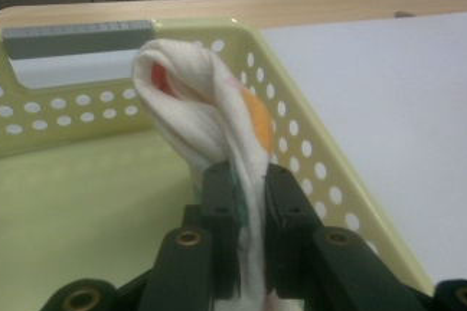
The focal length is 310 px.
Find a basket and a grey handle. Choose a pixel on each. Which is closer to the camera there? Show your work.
Basket: at (49, 183), depth: about 20.5 cm
Grey handle: at (38, 42), depth: about 16.3 cm
Depths: 16.3 < 20.5
Closer: grey handle
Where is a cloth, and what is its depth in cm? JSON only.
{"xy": [209, 115], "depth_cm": 11.2}
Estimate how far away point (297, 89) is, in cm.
17.5
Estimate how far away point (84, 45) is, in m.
0.173
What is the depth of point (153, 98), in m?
0.116
